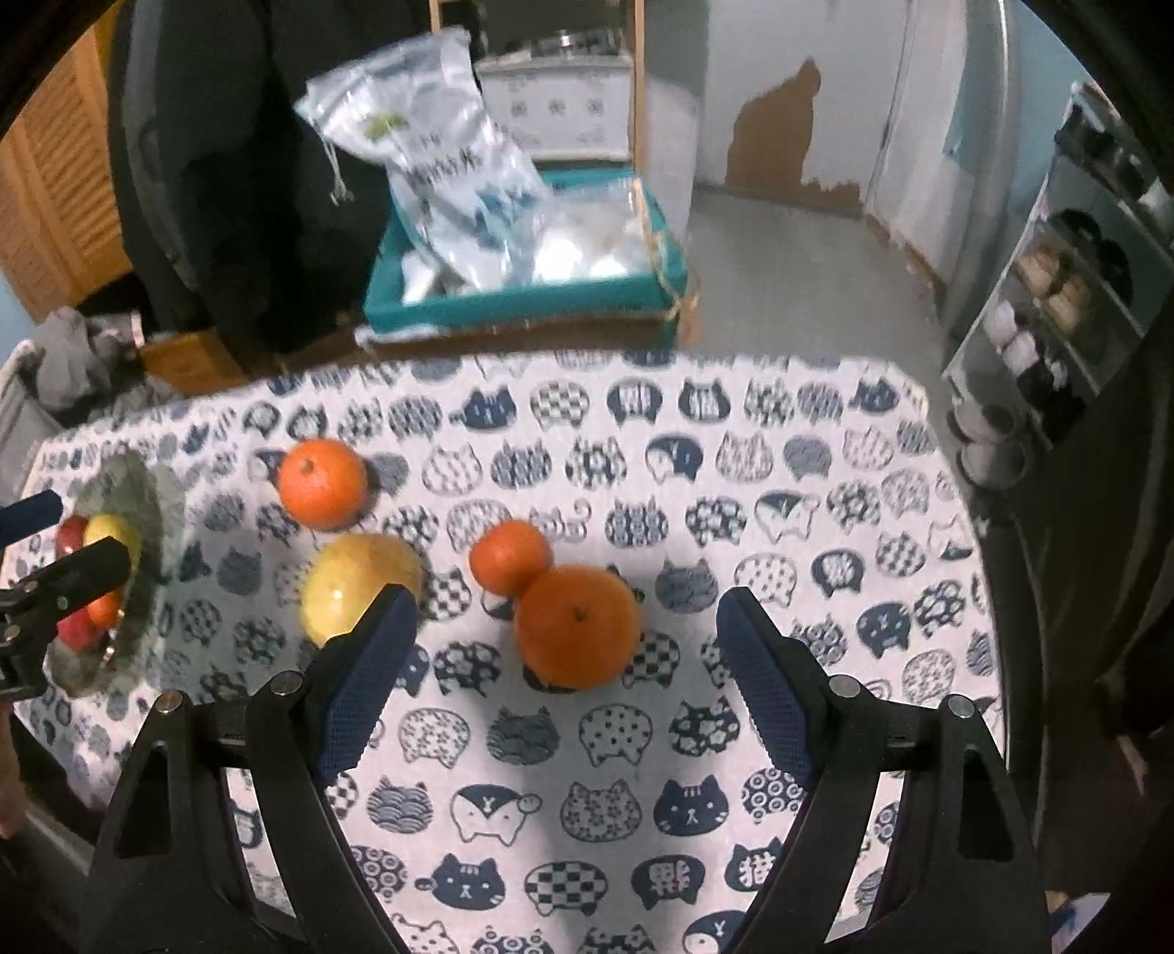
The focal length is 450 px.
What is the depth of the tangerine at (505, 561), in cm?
25.0
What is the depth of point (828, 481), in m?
0.282
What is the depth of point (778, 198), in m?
1.267
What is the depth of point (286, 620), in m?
0.246
